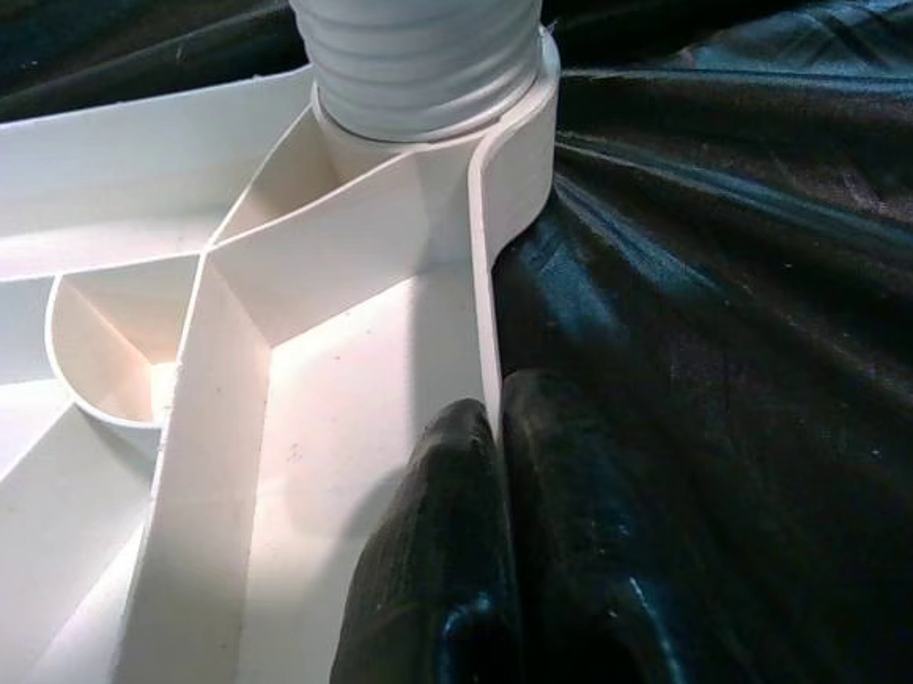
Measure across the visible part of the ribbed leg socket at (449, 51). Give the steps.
Actual size ≈ 4.5 cm
Edges: (307, 51), (537, 51)
Apparent size = 537 - 307 = 230 px
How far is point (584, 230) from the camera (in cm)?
15.9
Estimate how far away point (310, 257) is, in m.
0.147
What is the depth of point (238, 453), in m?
0.133
